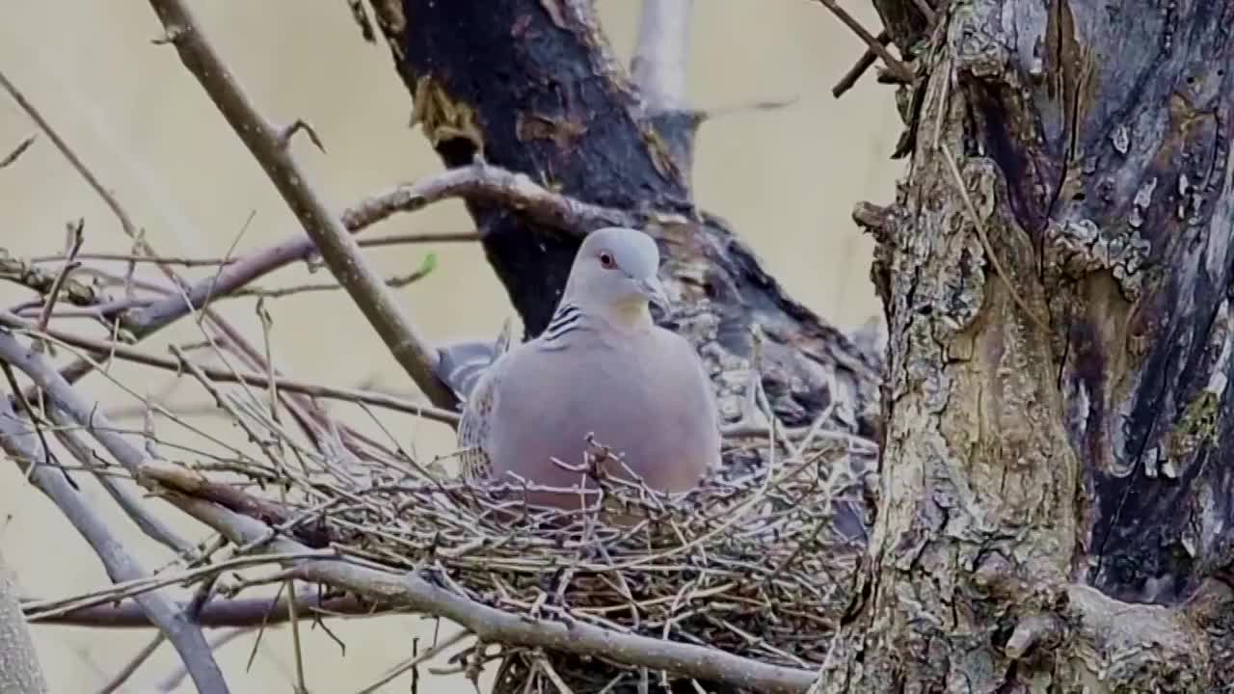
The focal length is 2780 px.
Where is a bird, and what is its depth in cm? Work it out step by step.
Pixel: (591, 386)
Opposite edges: (468, 479), (668, 306)
Apparent span = √((668 − 468)² + (479 − 306)²) = 264 px
Actual span ≈ 12.7 cm
Depth = focal length × actual span / apparent span = 2780 × 12.7 / 264 = 133.7 cm
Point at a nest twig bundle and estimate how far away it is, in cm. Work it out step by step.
Pixel: (603, 571)
Opposite edges: (170, 482), (850, 561)
Apparent span = √((850 − 170)² + (561 − 482)²) = 685 px
Actual span ≈ 30.1 cm
Depth = focal length × actual span / apparent span = 2780 × 30.1 / 685 = 122.2 cm
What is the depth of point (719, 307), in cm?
151.3
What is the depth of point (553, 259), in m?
1.54
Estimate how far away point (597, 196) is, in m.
1.53
